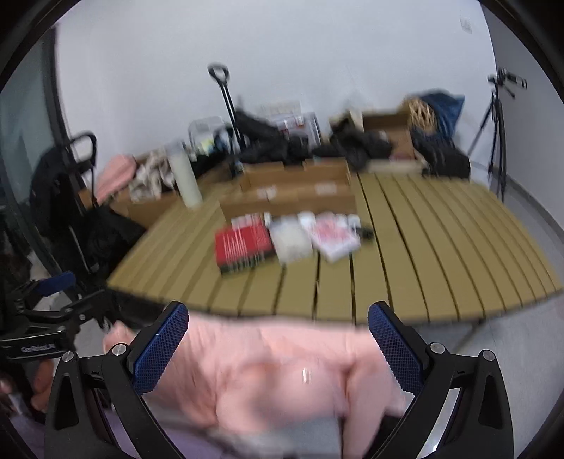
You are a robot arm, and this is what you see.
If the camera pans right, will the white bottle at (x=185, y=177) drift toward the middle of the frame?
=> No.
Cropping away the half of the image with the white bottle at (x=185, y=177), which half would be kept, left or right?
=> Right.
